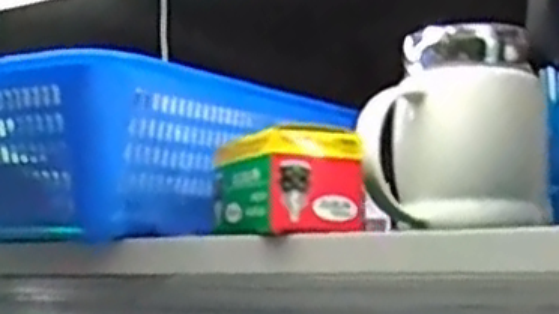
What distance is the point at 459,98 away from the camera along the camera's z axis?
0.520 meters

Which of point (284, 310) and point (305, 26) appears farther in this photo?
point (305, 26)

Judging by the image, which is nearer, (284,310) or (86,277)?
(284,310)

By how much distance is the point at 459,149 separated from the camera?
1.707ft

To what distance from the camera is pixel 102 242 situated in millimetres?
512

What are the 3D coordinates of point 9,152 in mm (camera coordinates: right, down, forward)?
(-149, -2, 527)

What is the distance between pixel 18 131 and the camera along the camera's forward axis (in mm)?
519

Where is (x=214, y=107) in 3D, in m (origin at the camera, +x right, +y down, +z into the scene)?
(-0.037, -0.028, 0.542)

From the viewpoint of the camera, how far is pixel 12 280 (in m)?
0.573

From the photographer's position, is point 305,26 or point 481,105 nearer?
point 481,105

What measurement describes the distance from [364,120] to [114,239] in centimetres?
14.9

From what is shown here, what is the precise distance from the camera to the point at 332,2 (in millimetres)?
1452

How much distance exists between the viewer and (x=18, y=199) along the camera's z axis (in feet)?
1.748

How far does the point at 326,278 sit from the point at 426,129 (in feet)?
0.402

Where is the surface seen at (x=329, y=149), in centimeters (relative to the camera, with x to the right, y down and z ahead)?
(2.5, -0.4, 47.8)

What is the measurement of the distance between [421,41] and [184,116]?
14.2 centimetres

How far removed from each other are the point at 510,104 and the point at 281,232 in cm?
14.9

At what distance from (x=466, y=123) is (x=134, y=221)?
18.9cm

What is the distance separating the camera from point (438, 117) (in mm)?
524

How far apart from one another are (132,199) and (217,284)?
0.073 metres

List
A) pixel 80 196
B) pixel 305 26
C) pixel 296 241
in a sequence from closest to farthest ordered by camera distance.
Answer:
pixel 296 241 < pixel 80 196 < pixel 305 26

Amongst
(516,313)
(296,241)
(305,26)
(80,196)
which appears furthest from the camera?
(305,26)

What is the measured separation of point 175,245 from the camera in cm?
50.0
